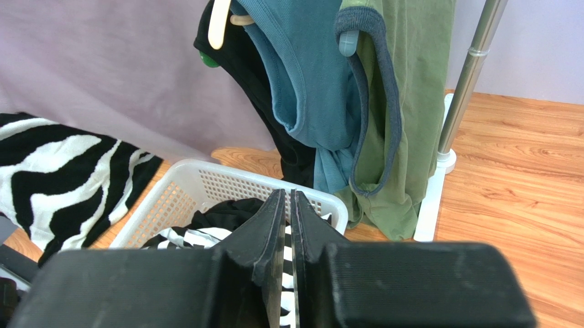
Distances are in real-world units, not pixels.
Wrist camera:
Question: Pixel <18, 240> from pixel <493, 192>, distance? Reply in plain English.
Answer: 99.6 centimetres or so.

Question: Pixel <292, 26> from pixel <489, 182>, distance? Reply in plain English.
Answer: 47.6 centimetres or so.

Question: Pixel <318, 120> from pixel <516, 126>, distance? Reply in plain English.
Answer: 47.6 centimetres or so.

Question: please estimate depth for pixel <489, 182>
Reply in plain English.
Answer: It's 54.7 centimetres away.

Question: Tell me how far into the scene pixel <493, 192> sits, measured from the camera. Reply in plain English.
Answer: Close to 53.3 centimetres.

